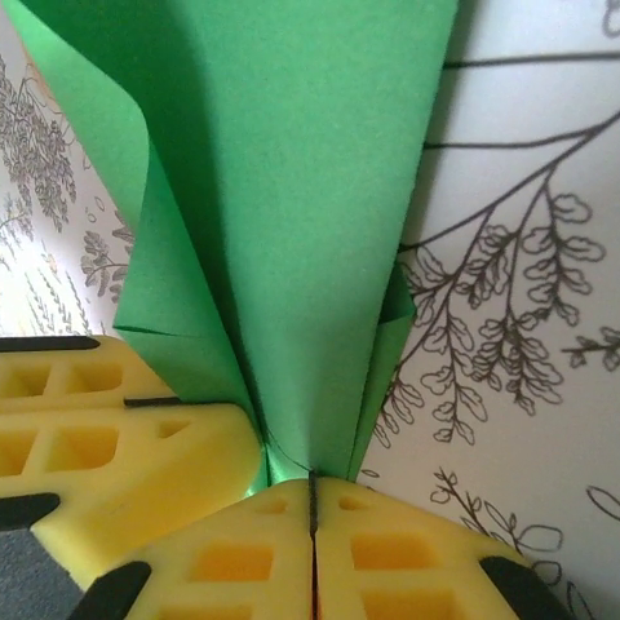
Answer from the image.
[request] Sideways and up-down adjustment to point the claw at the green sheet seen at column 282, row 110, in cm? Answer in a sentence.
[reply] Depth aside, aligning with the green sheet seen at column 282, row 110 needs a move of 0 centimeters left and 7 centimeters up.
